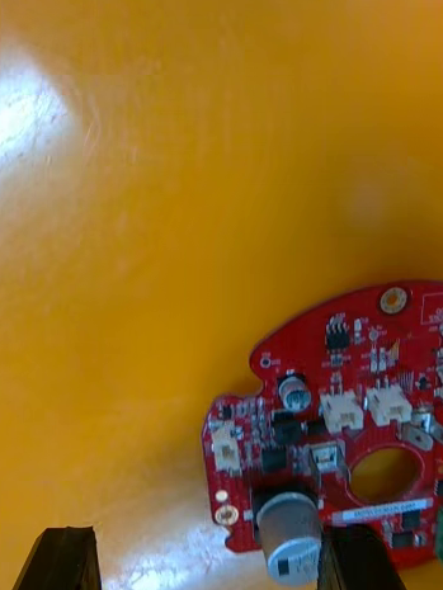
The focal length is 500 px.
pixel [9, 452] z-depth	13 centimeters
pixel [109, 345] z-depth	12 centimeters
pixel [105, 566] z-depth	14 centimeters
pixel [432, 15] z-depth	11 centimeters
